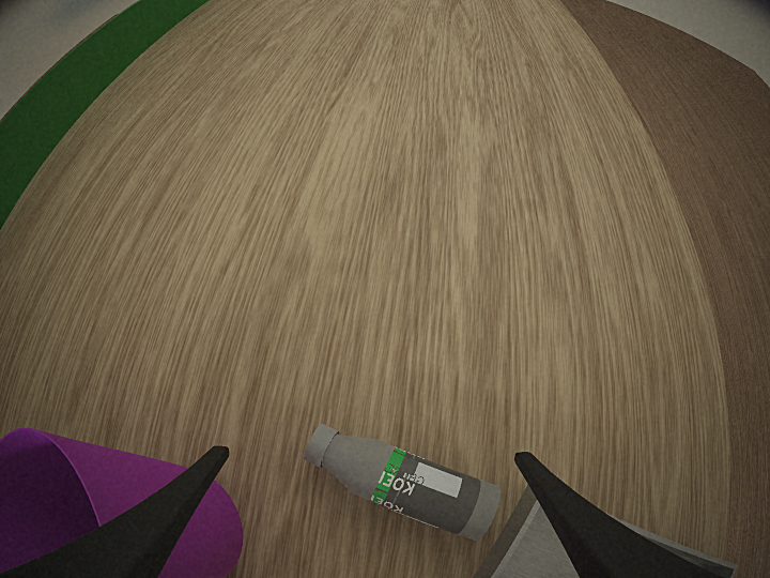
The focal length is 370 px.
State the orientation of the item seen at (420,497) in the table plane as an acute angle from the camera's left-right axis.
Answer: 24 degrees.
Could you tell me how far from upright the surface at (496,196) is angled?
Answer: 90 degrees.
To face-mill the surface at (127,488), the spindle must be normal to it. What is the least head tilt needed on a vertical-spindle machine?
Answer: 90 degrees.
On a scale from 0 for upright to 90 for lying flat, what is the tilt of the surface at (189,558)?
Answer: 1 degree.
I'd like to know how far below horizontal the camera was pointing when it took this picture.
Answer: 62 degrees.
